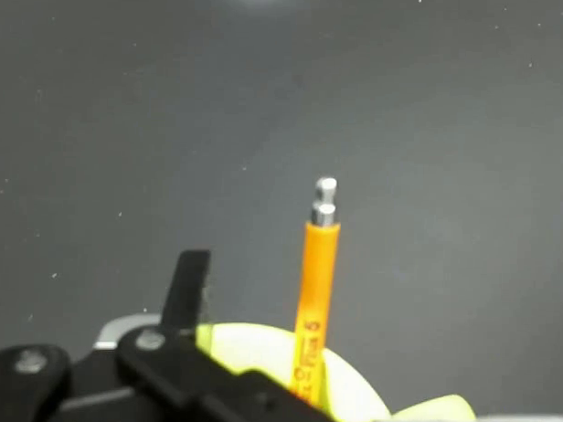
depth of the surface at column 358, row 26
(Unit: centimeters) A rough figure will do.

Roughly 38 centimeters.

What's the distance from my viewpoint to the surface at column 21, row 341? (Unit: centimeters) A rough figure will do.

Roughly 26 centimeters.

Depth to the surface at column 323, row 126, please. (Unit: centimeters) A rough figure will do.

Roughly 34 centimeters.

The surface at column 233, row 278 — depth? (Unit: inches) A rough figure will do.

Roughly 11 inches.

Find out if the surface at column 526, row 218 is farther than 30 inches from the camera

No.

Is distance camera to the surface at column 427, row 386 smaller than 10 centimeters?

No.

